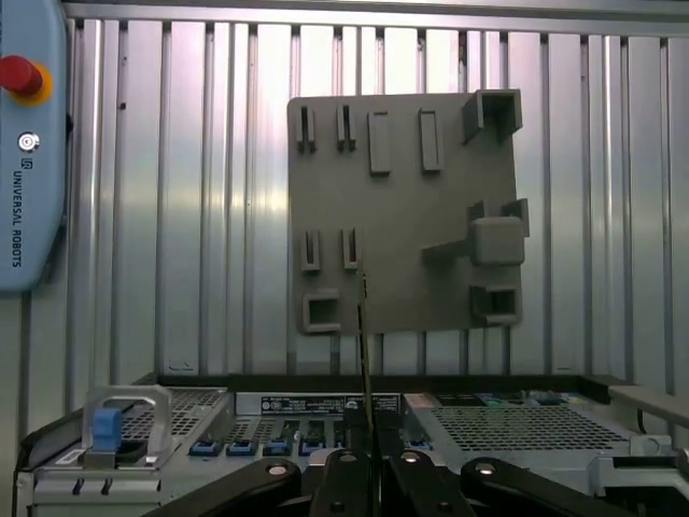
Q: What's the distance to the point at x=623, y=402 from the camera position (inches)?
A: 12.7 inches.
Q: Need the farther of the point at x=612, y=413 and the point at x=634, y=238 from the camera.
A: The point at x=634, y=238.
Q: i need the depth for the point at x=187, y=450
[inches]
A: 9.5 inches.
Q: In three-dimensional space, how far apart are the point at x=623, y=402 and the point at x=55, y=413 (inches)?
A: 18.6 inches.
Q: Estimate depth: the point at x=185, y=58. [inches]
A: 15.4 inches.
